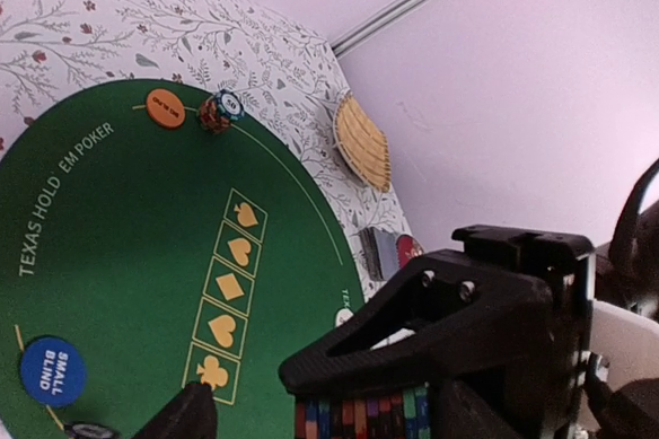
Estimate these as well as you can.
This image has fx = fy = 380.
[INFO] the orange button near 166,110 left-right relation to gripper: Left
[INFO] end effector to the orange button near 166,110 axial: 32.3 centimetres
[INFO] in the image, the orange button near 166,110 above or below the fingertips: Above
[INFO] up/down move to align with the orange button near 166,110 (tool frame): Up: 1.8 centimetres
